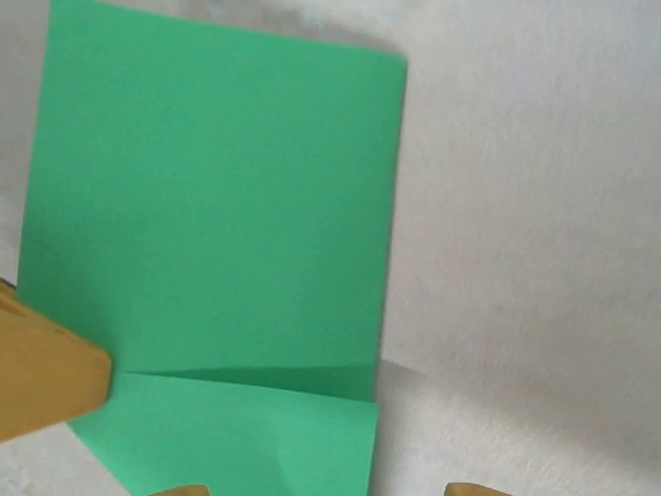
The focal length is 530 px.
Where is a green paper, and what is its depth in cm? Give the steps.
Location: (209, 200)
Endpoints: (29, 176), (389, 220)
Size in pixels = sqrt((389 - 29)**2 + (220 - 176)**2) = 363 px
Physical size ~ 10.2 cm
Depth = focal length * physical size / size in pixels = 530 * 10.2 / 363 = 14.9 cm
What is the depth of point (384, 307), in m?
0.157
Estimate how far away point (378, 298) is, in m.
0.157
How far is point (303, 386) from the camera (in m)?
0.156
